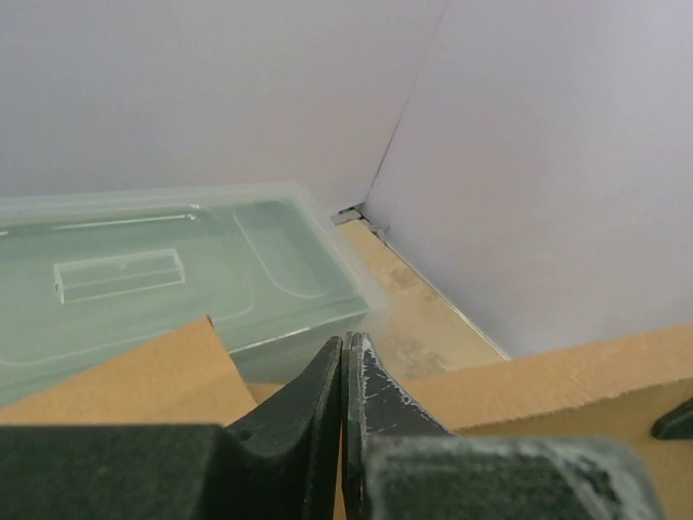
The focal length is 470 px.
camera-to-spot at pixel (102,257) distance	344mm
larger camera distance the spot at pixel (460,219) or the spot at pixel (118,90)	the spot at pixel (460,219)
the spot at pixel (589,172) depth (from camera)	608mm
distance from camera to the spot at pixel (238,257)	388mm
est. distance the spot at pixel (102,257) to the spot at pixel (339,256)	188mm
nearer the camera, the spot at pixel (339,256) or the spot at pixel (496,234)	the spot at pixel (339,256)
